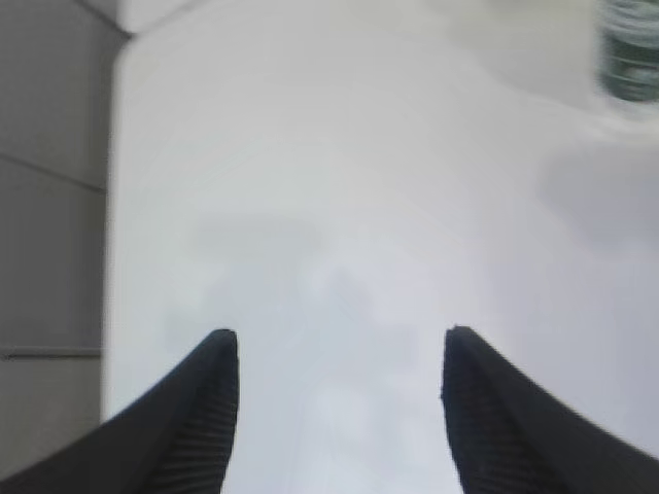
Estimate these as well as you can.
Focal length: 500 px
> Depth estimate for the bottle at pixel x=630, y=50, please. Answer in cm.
~23.1 centimeters
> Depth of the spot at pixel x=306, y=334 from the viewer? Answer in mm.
~343 millimeters
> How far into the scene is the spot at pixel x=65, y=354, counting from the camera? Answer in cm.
~51.3 centimeters
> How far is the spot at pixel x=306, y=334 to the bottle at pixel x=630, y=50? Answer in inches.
~9.6 inches
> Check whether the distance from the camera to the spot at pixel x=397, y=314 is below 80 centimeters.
yes
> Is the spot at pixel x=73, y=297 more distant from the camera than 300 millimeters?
yes
